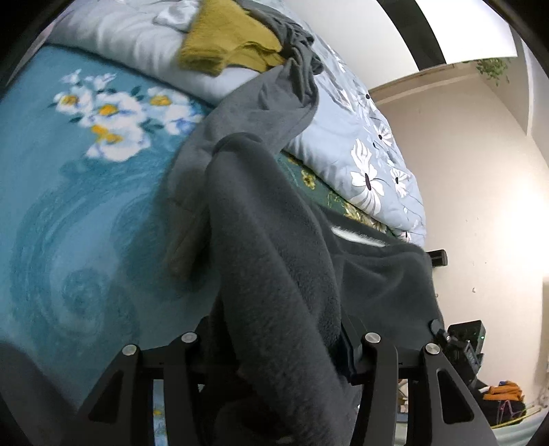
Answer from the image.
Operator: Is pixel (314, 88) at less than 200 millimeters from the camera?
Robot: No
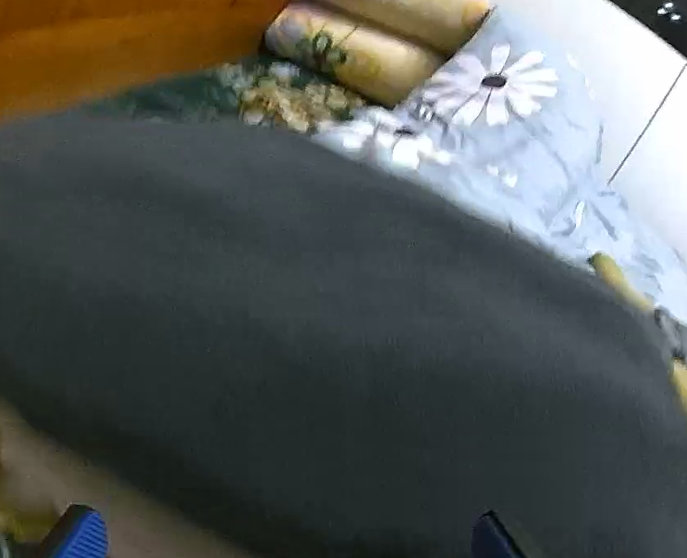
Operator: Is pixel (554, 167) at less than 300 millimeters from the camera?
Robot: No
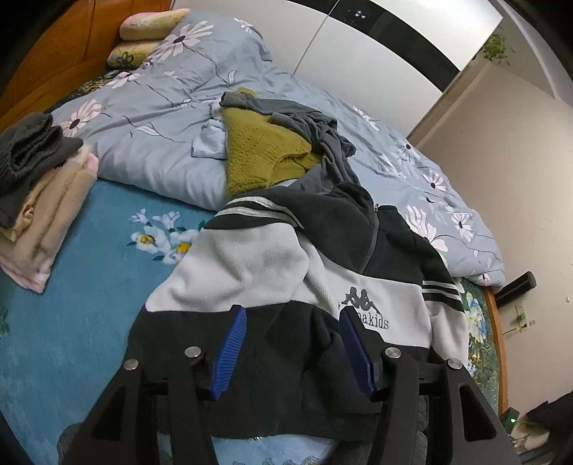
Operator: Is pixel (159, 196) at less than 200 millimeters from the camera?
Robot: No
